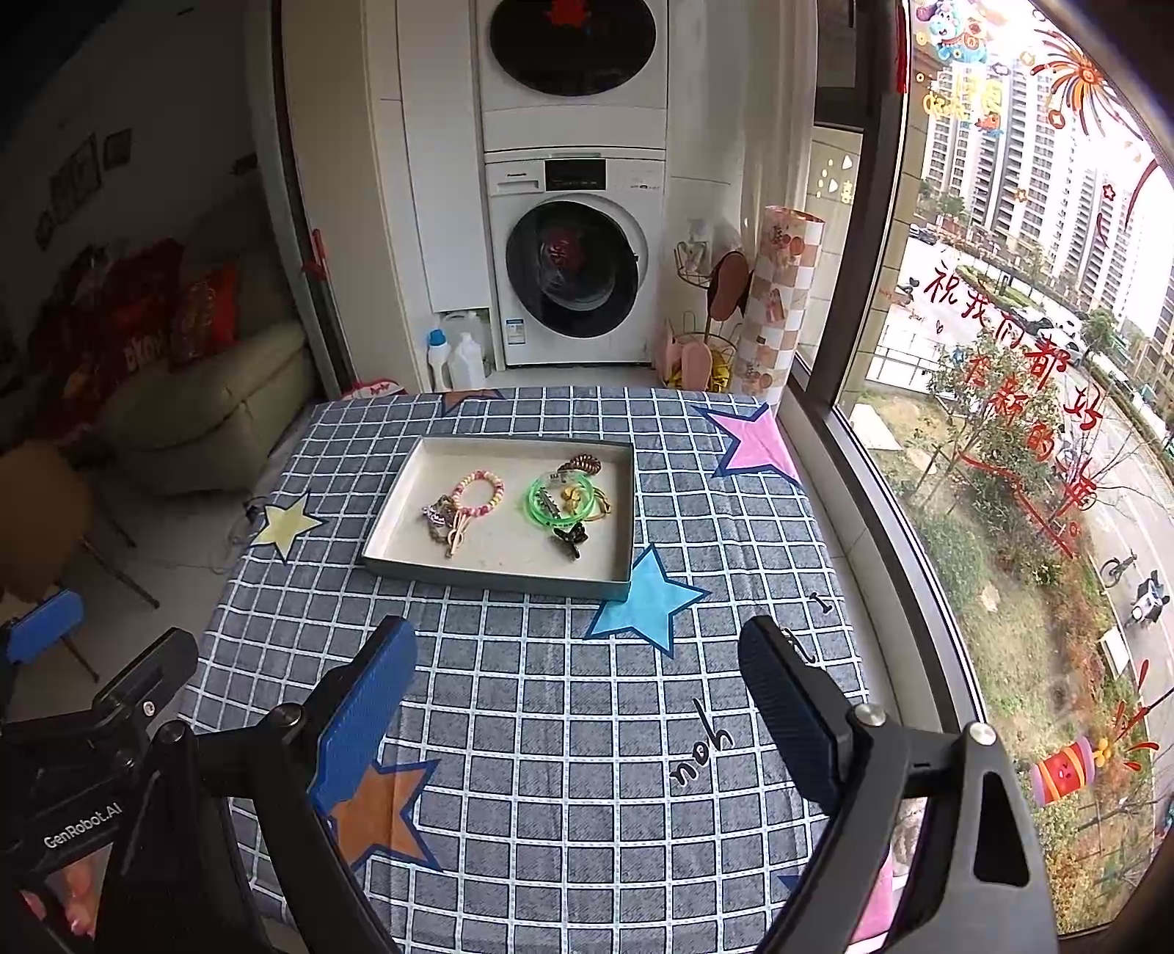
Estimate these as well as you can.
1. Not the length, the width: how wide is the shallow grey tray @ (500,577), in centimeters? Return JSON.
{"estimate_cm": 30.1}
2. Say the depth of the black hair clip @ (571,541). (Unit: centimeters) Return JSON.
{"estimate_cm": 48.5}
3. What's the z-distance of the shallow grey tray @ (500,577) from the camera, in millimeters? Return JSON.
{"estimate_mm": 440}
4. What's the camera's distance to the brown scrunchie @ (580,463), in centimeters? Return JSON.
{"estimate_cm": 55.2}
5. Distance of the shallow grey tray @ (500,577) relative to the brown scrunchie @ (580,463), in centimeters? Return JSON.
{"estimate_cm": 18.4}
